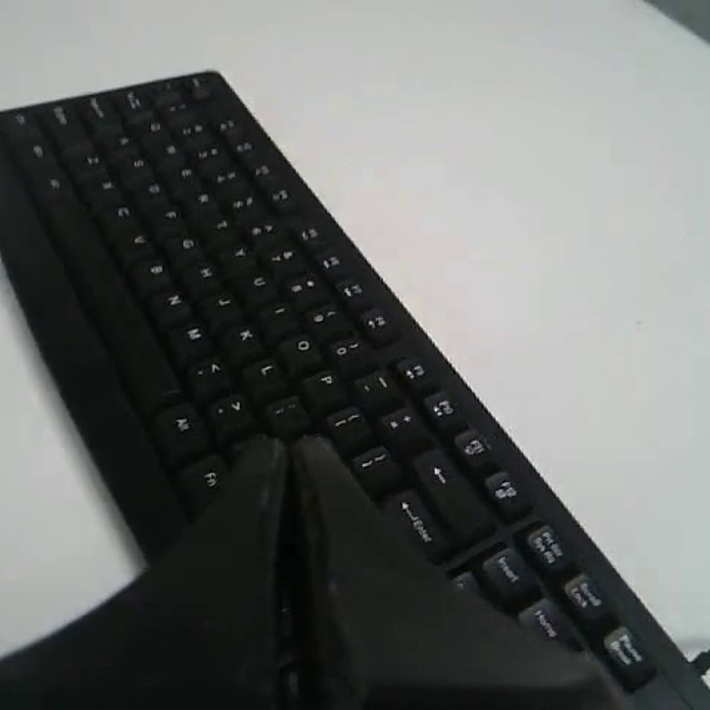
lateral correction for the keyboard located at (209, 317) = left
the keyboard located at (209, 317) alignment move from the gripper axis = left by 28 millimeters, down by 28 millimeters
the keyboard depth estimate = 299 millimeters
